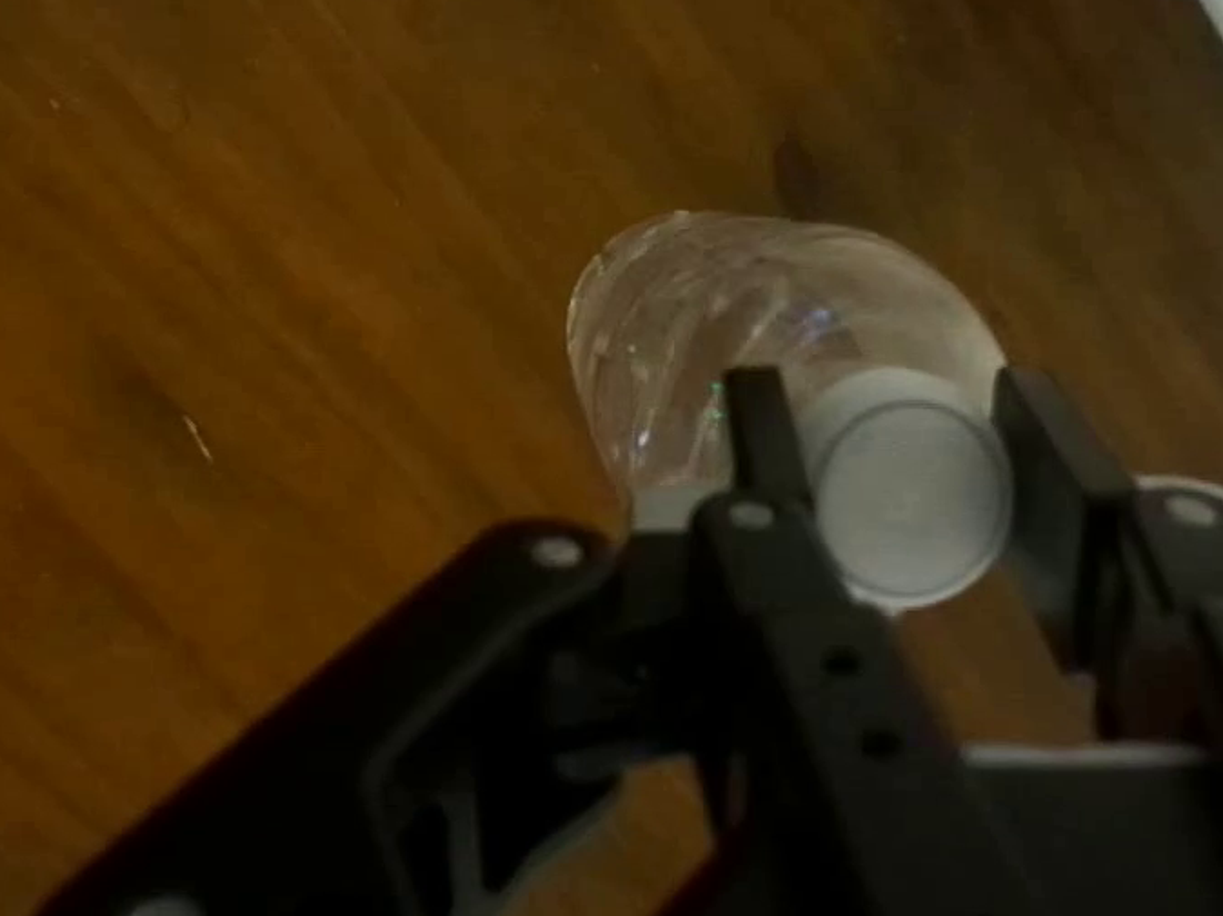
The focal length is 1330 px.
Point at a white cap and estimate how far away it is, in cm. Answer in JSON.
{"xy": [907, 462], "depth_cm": 16.2}
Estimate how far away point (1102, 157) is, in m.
0.66
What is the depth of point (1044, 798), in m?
0.09
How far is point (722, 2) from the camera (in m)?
0.53
